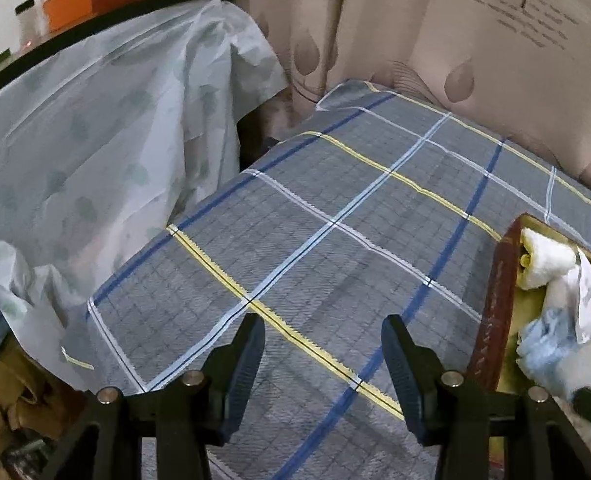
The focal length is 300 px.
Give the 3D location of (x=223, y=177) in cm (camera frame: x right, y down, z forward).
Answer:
(-20.1, -17.0, 79.8)

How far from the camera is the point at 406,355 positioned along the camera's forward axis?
8.7 cm

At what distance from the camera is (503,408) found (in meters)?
0.060

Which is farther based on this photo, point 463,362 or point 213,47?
point 213,47

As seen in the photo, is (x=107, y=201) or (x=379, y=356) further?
(x=107, y=201)

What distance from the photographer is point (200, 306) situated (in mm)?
225

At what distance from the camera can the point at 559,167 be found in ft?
1.143

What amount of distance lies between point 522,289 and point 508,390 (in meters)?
0.105

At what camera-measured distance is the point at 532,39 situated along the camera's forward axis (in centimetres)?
25.9

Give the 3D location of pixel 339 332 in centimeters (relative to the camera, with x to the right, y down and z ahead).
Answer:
(3.2, 6.9, 21.4)

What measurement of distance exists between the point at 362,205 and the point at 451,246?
0.099 m

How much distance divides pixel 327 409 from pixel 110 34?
658 millimetres

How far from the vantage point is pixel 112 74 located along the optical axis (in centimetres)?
44.1

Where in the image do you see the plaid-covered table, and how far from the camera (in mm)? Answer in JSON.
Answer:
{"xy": [352, 220], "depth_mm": 284}

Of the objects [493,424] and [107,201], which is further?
[107,201]

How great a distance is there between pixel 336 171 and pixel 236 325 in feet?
0.663

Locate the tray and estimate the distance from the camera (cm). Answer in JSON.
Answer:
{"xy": [493, 318], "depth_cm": 19.3}

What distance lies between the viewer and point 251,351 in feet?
0.329

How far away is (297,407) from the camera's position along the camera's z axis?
179 millimetres
